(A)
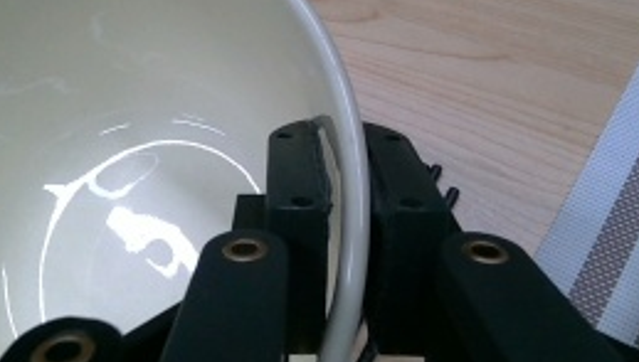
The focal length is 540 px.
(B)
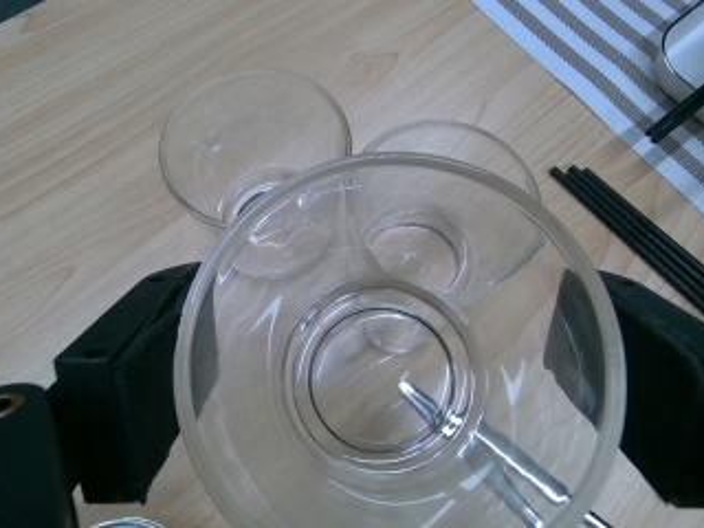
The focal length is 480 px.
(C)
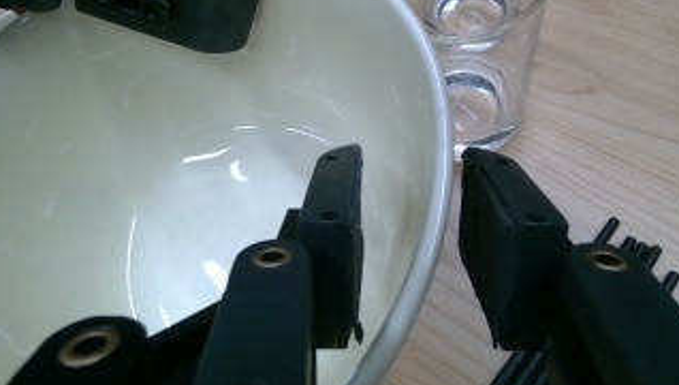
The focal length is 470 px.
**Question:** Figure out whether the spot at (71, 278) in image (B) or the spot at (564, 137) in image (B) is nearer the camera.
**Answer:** The spot at (71, 278) in image (B)

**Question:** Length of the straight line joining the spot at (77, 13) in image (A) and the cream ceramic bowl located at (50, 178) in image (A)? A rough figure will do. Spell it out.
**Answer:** Six centimetres

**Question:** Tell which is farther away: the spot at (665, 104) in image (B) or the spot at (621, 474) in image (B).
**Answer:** The spot at (665, 104) in image (B)

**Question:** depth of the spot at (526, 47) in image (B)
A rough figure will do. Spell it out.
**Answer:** Thirty-one centimetres

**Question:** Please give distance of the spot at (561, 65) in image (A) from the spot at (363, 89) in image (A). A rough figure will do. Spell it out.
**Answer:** Eight centimetres

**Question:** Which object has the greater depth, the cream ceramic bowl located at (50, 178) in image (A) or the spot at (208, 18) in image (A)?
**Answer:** The cream ceramic bowl located at (50, 178) in image (A)

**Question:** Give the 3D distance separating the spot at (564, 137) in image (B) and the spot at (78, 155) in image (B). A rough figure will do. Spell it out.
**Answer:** Twenty-nine centimetres

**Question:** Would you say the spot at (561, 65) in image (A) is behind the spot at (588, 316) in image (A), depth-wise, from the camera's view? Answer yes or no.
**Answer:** Yes

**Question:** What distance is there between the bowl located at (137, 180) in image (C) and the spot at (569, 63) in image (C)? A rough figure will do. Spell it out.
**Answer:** Twenty-two centimetres

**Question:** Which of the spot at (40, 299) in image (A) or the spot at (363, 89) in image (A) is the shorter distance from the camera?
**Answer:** The spot at (40, 299) in image (A)

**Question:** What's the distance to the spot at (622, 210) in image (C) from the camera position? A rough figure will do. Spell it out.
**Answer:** Twenty centimetres

